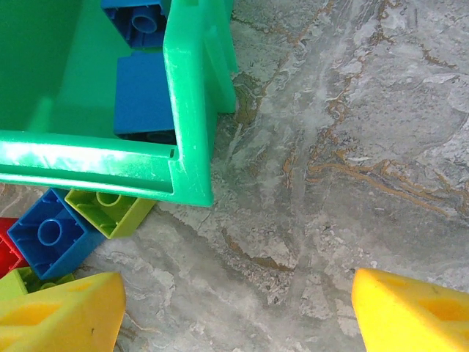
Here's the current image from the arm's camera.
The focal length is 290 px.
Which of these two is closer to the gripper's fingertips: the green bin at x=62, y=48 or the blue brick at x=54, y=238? The blue brick
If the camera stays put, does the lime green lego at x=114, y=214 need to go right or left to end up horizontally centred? Right
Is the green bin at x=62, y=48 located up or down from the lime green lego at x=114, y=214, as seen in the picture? Up
